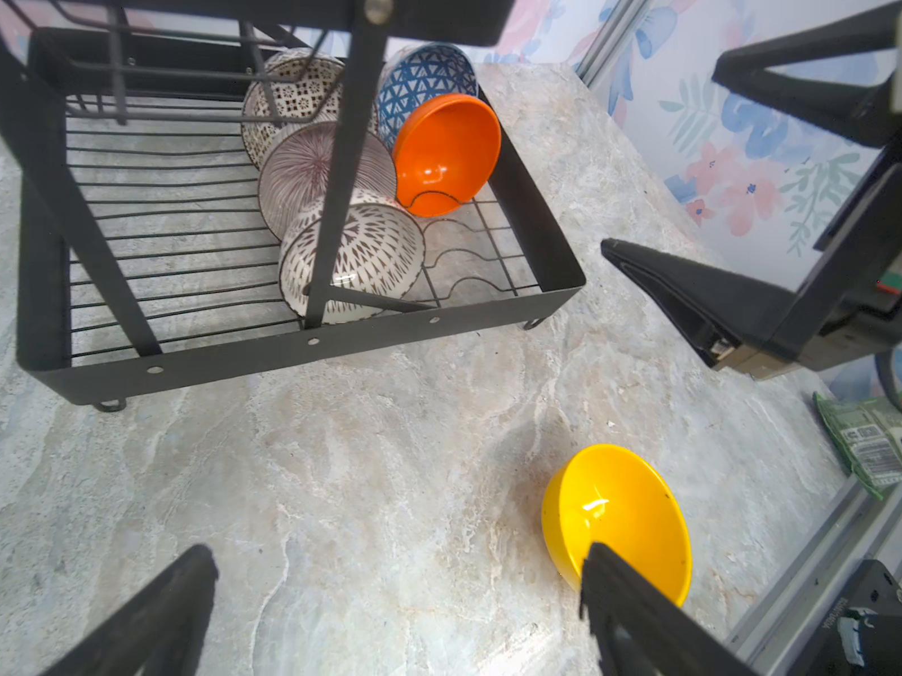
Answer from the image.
Q1. What's the depth to the dish rack at (242, 356)?
Options: 25 cm | 39 cm | 59 cm
A1. 25 cm

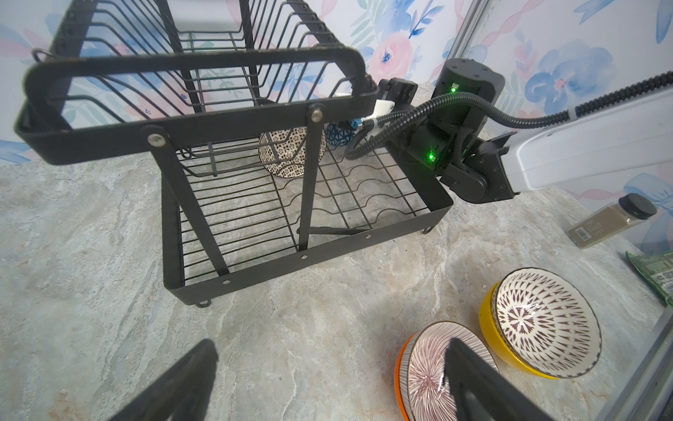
Q2. What's the depth to the lattice bowl at (542, 320)?
Options: 8 cm | 32 cm | 20 cm | 13 cm
A2. 32 cm

